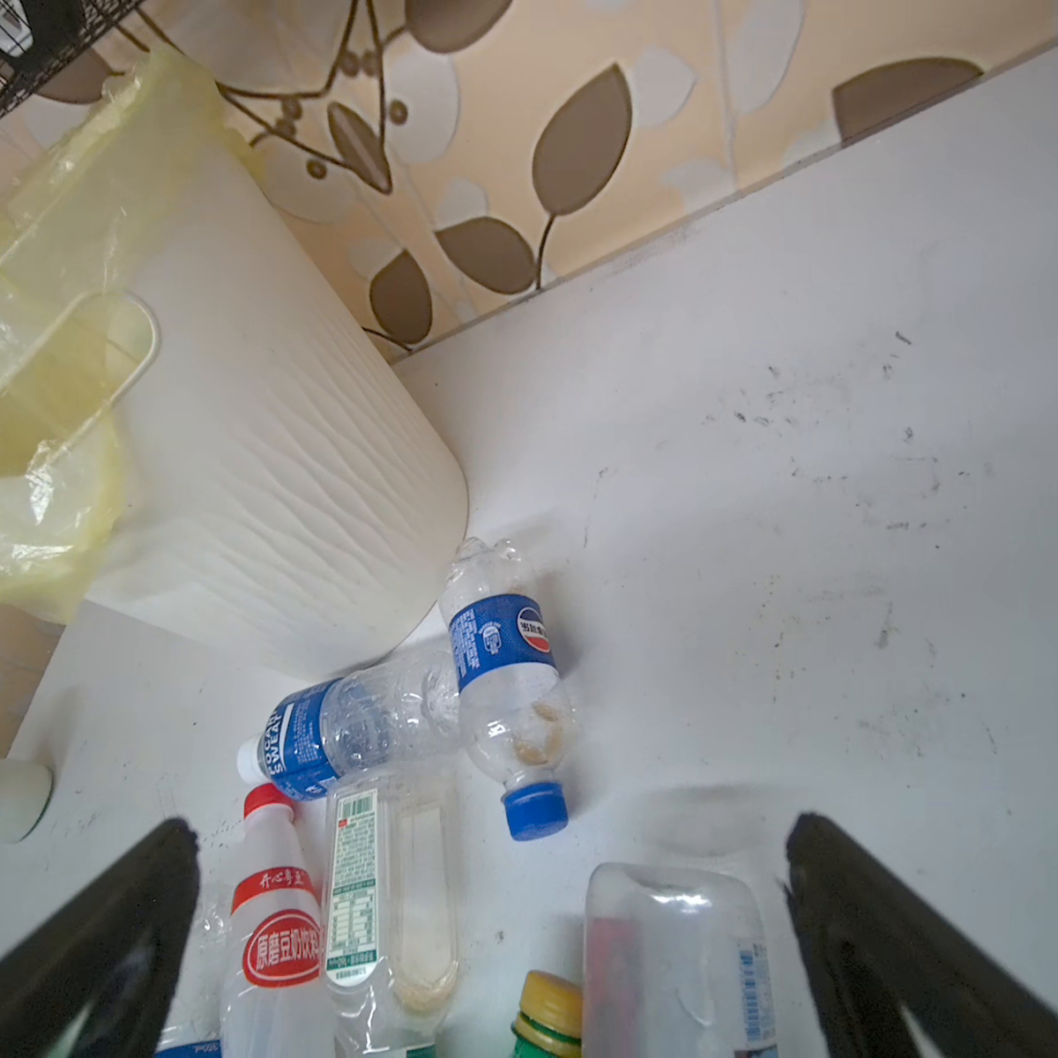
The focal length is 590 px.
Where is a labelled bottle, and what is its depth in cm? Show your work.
Pixel: (364, 721)
Edge pixels: (333, 679), (364, 769)
Size in pixels = √((364 − 333)² + (769 − 679)²) = 95 px
Real size ≈ 5.3 cm
Distance from the camera = focal length × real size ÷ size in pixels = 590 × 5.3 ÷ 95 = 32.9 cm
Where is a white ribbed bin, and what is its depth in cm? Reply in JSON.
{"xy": [288, 534], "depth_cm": 33.1}
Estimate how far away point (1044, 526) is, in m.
0.274
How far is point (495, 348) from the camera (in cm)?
55.9
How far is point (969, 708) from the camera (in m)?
0.255
